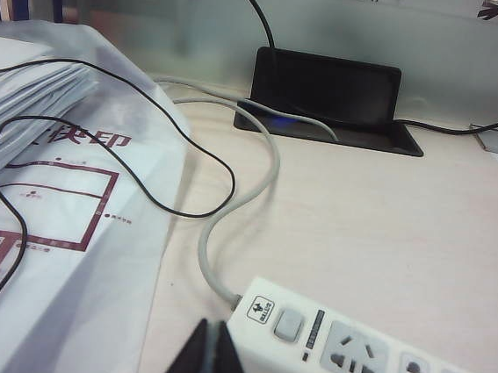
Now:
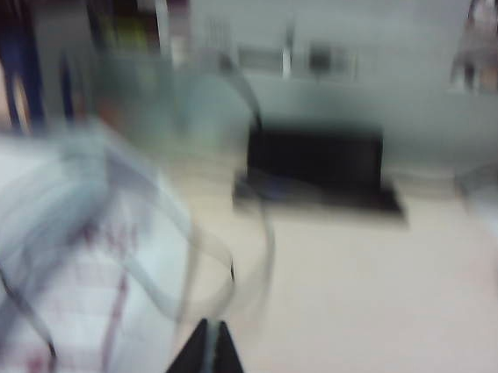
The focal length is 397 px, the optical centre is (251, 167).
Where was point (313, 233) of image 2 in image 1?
[320, 161]
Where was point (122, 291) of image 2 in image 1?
[111, 190]
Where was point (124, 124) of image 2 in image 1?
[119, 41]
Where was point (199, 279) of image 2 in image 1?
[197, 192]
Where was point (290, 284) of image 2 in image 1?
[295, 204]
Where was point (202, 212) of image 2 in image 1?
[201, 133]
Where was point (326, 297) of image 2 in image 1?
[334, 219]
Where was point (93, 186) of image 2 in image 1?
[82, 86]
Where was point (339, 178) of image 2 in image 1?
[349, 115]
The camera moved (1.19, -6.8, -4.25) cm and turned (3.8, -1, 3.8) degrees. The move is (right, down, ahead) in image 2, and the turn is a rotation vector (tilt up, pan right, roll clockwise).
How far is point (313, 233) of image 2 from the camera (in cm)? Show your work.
In image 1: (320, 161)
Lens distortion: small
Corrected for the turn = (320, 161) rotated by (-3.8, 1, -3.8) degrees = (328, 183)
Shift in y = 183 - 233 = -50 px
Pixels from centre = 183 - 167 = 16 px
Depth = (focal length * move down - pixels from centre * move ahead) / shift = (397 * (-6.8) - 16 * (-4.25)) / (-50) = (-2699.6 - (-68)) / (-50) = -2631.6 / (-50) = 52.6 cm
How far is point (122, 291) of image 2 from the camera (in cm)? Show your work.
In image 1: (111, 190)
Lens distortion: small
Corrected for the turn = (111, 190) rotated by (-3.8, 1, -3.8) degrees = (121, 225)
Shift in y = 225 - 291 = -66 px
Pixels from centre = 225 - 167 = 58 px
Depth = (focal length * move down - pixels from centre * move ahead) / shift = (397 * (-6.8) - 58 * (-4.25)) / (-66) = (-2699.6 - (-246.5)) / (-66) = -2453.1 / (-66) = 37.2 cm
